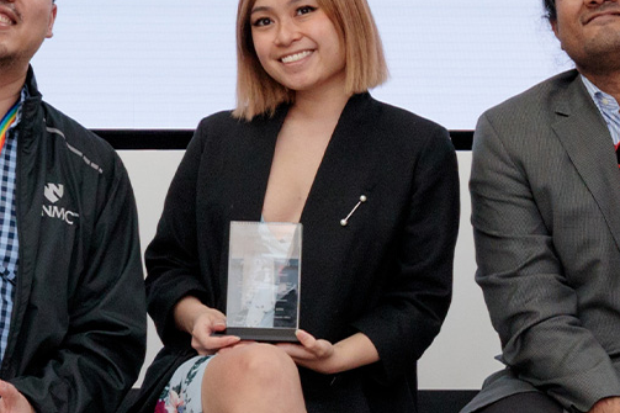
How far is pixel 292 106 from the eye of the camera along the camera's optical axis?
8.59ft

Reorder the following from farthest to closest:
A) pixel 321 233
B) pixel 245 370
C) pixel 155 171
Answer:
pixel 155 171, pixel 321 233, pixel 245 370

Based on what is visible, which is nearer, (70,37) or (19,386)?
(19,386)

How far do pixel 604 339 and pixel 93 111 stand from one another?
1.65m

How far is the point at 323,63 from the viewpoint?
247 centimetres

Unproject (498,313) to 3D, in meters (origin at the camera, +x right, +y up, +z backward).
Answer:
(0.41, -0.24, -2.45)

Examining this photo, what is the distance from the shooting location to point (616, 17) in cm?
255

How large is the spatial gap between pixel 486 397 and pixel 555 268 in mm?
321

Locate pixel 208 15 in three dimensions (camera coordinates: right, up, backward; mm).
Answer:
(-302, 570, -3322)

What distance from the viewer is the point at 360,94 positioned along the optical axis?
254 centimetres

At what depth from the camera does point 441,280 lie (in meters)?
2.39

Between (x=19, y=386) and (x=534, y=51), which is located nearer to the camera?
(x=19, y=386)

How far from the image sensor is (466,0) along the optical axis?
10.9 feet

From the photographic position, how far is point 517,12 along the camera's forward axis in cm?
334

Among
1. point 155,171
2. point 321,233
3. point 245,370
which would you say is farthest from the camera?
point 155,171

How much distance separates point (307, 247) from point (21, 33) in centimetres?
75

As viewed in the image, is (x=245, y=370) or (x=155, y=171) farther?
(x=155, y=171)

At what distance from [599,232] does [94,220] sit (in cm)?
109

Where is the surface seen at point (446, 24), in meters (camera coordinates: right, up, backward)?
(0.41, 0.54, -3.32)

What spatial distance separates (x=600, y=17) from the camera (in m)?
2.56

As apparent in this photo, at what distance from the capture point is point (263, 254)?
2.17 meters

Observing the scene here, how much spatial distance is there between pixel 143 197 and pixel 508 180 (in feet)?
3.89

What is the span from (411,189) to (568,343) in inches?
18.3
